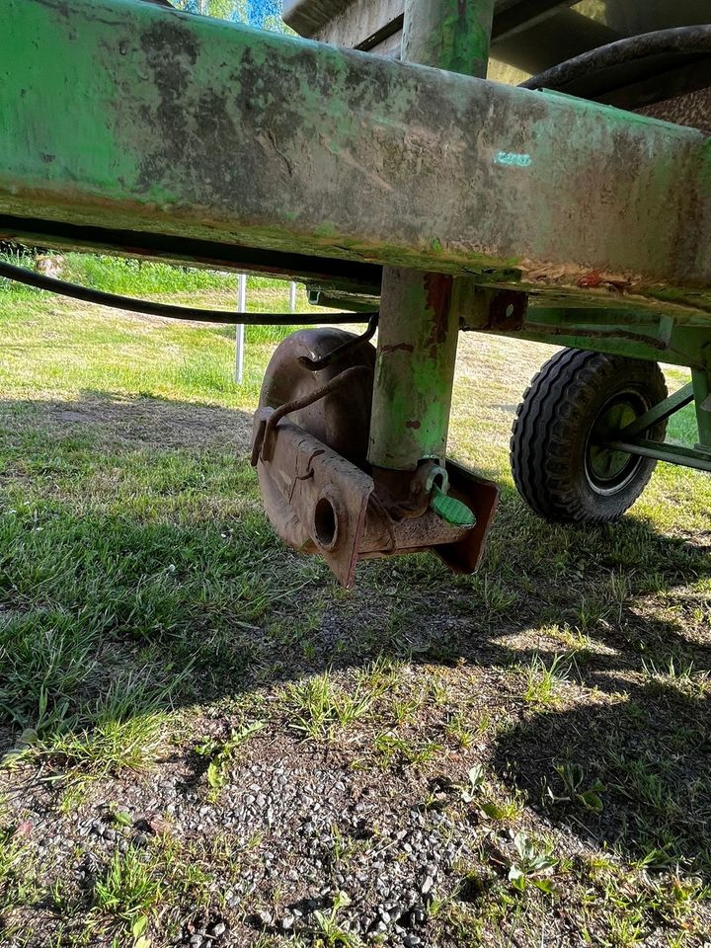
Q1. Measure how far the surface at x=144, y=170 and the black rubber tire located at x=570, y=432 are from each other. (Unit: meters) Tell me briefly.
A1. About 3.00 m.

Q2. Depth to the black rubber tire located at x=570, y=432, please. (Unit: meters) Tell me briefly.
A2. 4.08 m from the camera.

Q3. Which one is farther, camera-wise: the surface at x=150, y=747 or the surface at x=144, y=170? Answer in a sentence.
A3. The surface at x=150, y=747 is deeper.

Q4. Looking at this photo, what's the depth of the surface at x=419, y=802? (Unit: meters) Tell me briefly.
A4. Somewhere near 2.28 m.

